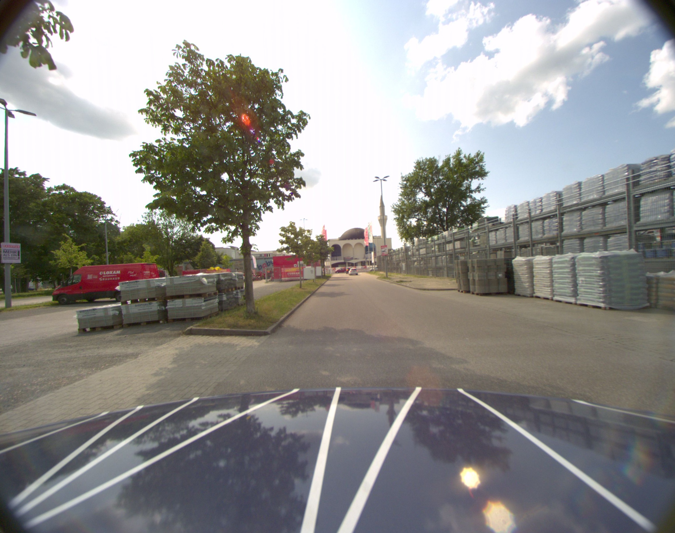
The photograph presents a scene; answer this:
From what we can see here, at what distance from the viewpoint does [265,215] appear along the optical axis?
8075 mm

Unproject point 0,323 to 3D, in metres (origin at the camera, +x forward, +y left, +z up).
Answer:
(10.59, 15.13, -2.42)

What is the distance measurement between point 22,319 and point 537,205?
86.3 ft

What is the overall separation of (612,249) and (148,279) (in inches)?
998

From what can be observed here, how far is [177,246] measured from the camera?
62.7 meters

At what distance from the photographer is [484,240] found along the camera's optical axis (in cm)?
1734

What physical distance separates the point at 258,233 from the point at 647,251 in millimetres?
13127

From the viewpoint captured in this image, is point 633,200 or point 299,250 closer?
point 633,200

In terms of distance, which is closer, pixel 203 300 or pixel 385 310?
pixel 203 300

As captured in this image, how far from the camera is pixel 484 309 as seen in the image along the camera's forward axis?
843 centimetres

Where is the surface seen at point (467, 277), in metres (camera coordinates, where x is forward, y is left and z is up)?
(11.56, -6.28, -0.40)

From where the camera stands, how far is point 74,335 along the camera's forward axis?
752cm

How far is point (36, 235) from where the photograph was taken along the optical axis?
130 ft

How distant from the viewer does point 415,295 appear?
42.3 ft

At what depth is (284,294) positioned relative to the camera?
14.2 meters

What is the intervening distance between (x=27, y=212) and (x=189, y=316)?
60.6 meters

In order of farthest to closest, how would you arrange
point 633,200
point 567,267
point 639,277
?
point 633,200 → point 567,267 → point 639,277

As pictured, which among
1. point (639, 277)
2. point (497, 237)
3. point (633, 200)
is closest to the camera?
point (639, 277)

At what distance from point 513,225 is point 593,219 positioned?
3.61 metres

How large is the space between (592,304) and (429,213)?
4099 centimetres

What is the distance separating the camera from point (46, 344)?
6.57 m

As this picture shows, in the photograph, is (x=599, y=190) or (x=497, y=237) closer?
(x=599, y=190)

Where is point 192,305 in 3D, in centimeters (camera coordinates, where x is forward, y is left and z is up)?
(694, 427, -106)
